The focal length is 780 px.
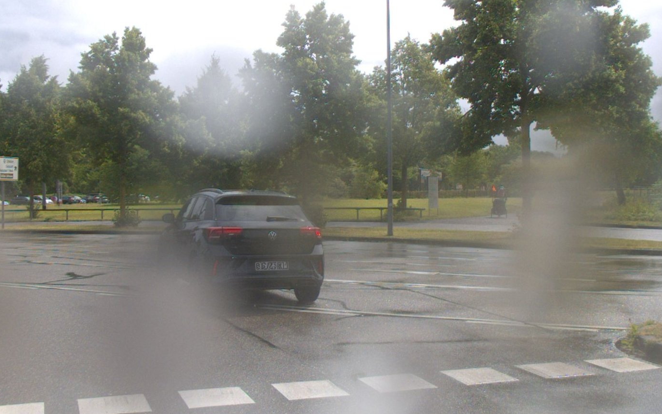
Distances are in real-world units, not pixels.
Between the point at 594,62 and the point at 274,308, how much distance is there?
54.5 feet

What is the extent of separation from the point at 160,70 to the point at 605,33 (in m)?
22.9

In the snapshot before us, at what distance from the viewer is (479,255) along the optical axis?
20741mm

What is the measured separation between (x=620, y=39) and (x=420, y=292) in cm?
1503

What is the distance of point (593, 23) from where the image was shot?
76.9 ft

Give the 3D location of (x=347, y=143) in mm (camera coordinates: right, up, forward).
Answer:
(657, 2468, 31560)

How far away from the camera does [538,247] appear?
23967 millimetres

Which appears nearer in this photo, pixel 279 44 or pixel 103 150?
pixel 279 44

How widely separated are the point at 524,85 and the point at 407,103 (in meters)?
11.5

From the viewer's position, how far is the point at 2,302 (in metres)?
10.8

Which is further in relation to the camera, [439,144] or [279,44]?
[279,44]

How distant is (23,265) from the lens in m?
17.2

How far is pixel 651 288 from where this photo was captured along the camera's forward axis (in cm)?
1312

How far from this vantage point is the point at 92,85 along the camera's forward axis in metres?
36.0

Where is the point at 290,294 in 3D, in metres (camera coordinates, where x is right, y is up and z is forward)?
(-0.61, -1.25, 11.69)

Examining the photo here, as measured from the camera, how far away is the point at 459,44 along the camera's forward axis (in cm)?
2712

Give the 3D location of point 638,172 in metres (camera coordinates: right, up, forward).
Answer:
(21.50, 2.31, 54.98)

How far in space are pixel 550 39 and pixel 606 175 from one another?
34321 mm

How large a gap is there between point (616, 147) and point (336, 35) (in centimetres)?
2885

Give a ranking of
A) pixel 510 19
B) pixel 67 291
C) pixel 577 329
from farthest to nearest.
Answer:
pixel 510 19
pixel 67 291
pixel 577 329

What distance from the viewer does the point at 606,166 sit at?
53024 millimetres

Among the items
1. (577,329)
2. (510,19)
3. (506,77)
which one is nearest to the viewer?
(577,329)

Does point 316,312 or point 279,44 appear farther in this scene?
point 279,44
